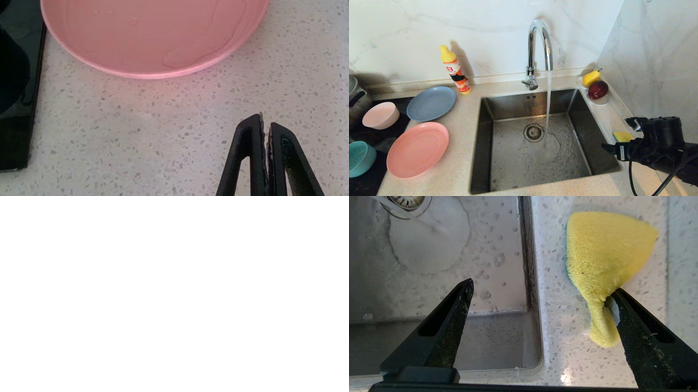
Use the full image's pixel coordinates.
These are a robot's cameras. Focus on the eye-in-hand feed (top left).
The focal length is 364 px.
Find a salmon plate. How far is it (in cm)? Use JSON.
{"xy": [155, 3], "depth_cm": 35.2}
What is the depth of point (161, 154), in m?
0.289
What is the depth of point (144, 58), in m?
0.320
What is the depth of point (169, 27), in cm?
34.0
